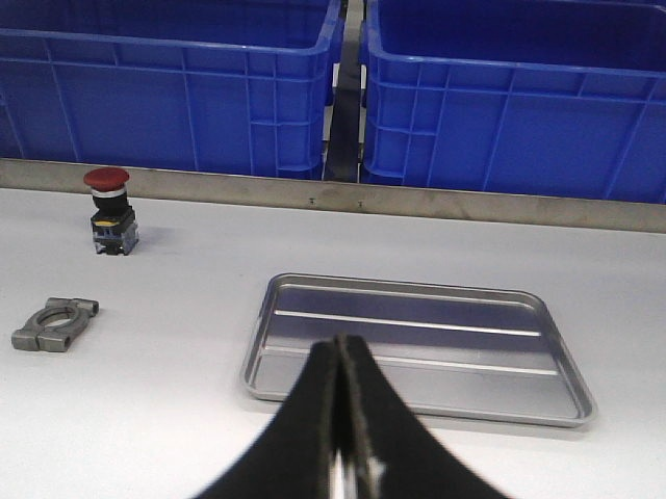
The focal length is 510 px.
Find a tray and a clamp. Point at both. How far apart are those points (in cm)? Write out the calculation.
Tray: at (416, 347), depth ≈ 38.2 cm
Clamp: at (54, 323), depth ≈ 38.6 cm
Offset in the image plane ≈ 27.2 cm
Depth offset = 38.6 - 38.2 = 0.4 cm
Total distance = √(offset in the image plane² + depth offset²) = √(27.2² + 0.4²) = 27.2 cm
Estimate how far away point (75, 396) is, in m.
0.325
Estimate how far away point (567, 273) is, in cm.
48.7
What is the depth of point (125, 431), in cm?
30.4
